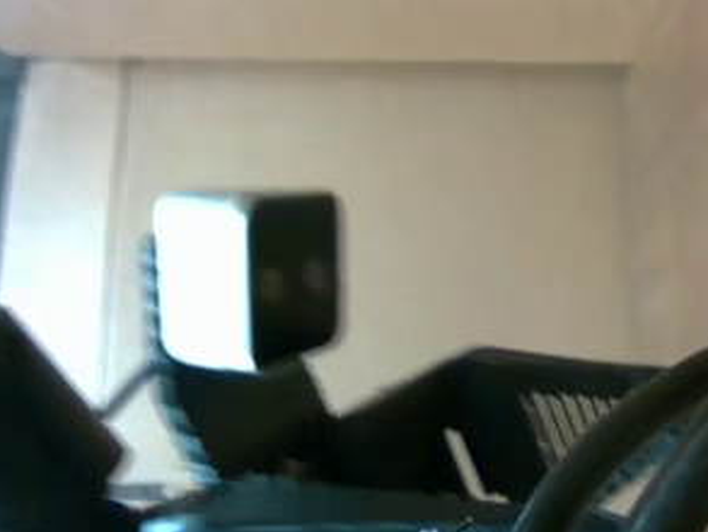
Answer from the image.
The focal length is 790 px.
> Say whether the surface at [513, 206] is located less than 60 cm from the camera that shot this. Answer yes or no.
No
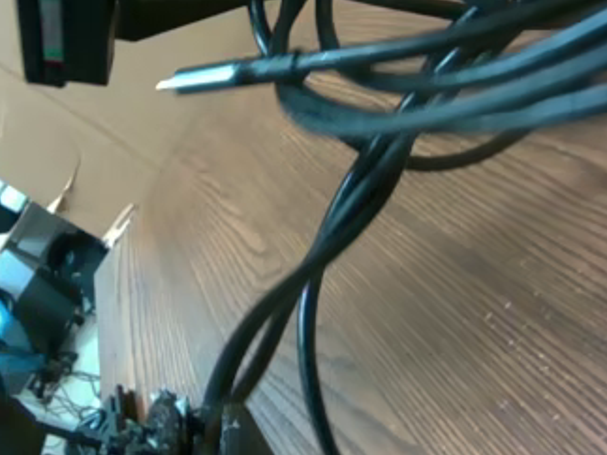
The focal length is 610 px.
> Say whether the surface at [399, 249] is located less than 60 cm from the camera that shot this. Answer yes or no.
Yes
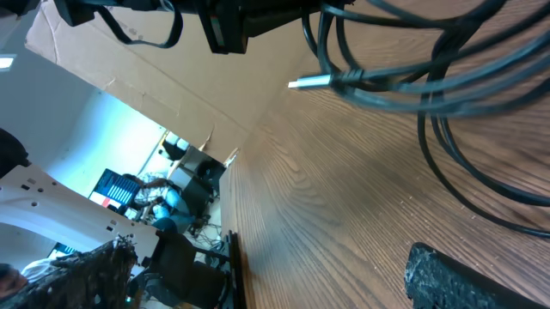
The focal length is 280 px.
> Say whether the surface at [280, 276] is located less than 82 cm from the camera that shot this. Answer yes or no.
Yes
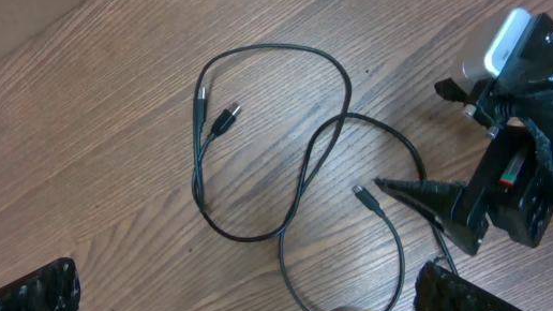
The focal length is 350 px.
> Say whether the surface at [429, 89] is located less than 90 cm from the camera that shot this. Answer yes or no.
Yes
